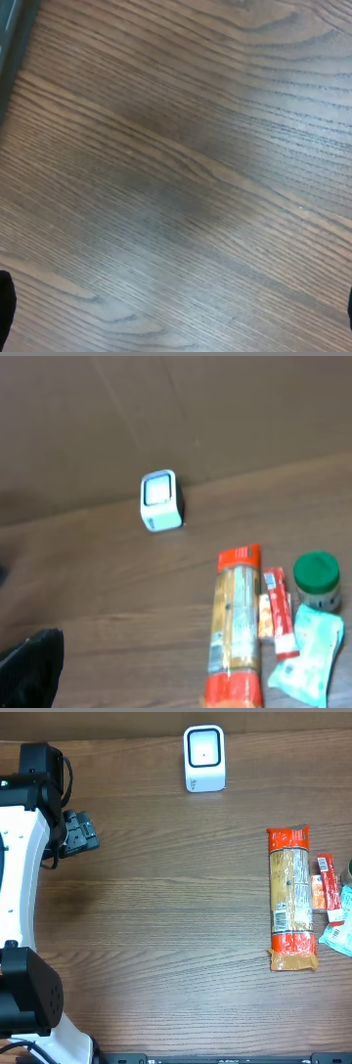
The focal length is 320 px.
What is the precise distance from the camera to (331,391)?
2.073 ft

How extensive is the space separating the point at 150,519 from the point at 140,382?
30.3 cm

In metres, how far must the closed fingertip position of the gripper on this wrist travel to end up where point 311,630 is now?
0.407

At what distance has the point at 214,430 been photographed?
29.45 inches

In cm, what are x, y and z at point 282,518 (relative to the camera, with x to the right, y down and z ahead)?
(22.5, -2.8, 64.9)

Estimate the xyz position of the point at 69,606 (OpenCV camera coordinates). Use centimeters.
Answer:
(-22.9, 16.2, 72.2)

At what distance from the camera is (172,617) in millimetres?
592

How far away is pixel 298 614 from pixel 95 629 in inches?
15.47

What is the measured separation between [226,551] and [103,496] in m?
0.468

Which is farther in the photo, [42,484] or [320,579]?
[42,484]

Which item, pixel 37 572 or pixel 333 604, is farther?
pixel 37 572

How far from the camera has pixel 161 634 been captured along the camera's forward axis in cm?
57.4

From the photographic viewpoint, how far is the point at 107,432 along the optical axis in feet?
2.646

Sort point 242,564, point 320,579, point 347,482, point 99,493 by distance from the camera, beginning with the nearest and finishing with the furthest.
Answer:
point 320,579, point 242,564, point 347,482, point 99,493

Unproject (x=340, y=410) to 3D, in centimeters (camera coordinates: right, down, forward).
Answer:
(36.1, -27.0, 65.6)

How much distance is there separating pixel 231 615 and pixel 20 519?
2.853 ft

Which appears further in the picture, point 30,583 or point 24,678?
point 30,583

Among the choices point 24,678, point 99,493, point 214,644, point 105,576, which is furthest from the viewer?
point 99,493

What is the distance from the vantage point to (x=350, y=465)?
0.676 meters

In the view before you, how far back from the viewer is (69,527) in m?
0.949

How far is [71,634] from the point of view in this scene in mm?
665

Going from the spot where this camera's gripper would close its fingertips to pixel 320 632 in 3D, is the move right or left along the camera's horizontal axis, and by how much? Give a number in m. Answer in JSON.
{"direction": "right", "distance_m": 0.194}

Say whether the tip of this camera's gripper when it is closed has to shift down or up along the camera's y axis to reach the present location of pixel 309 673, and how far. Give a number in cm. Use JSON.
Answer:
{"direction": "down", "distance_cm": 15.7}

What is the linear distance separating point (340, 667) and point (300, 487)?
406 millimetres

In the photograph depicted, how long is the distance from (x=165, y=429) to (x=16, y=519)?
63.9cm

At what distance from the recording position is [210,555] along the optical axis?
65.8cm

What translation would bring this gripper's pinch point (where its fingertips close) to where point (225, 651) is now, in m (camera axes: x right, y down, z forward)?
(0.062, 0.144, 0.373)
